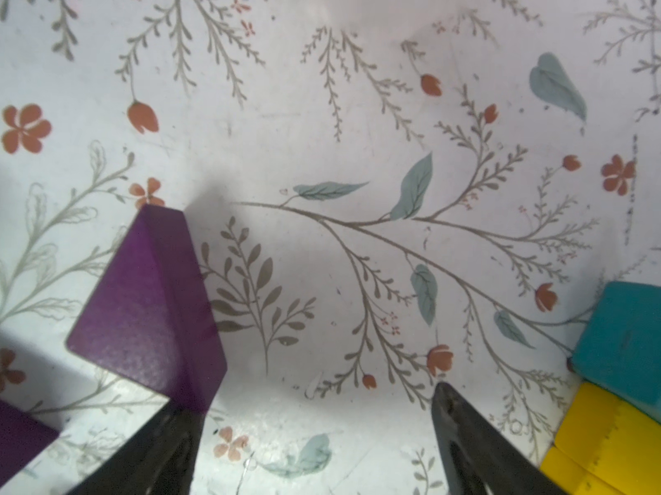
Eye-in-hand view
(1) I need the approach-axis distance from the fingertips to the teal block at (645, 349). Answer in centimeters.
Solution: 1.3 cm.
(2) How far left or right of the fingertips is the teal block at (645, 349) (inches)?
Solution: Right 4.7 in.
